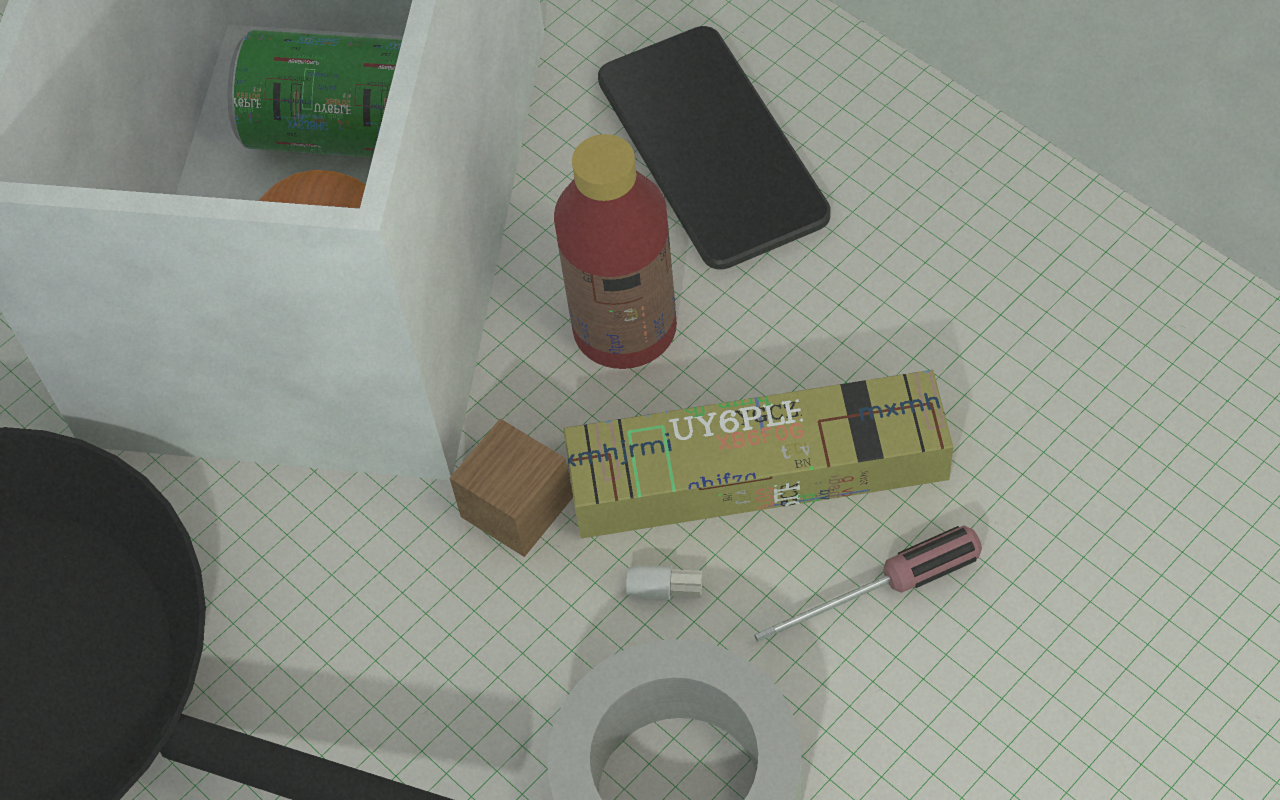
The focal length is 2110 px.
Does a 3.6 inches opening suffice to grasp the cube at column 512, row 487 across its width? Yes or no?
yes
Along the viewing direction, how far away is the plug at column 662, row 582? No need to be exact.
41 inches
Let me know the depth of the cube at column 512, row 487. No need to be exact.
41 inches
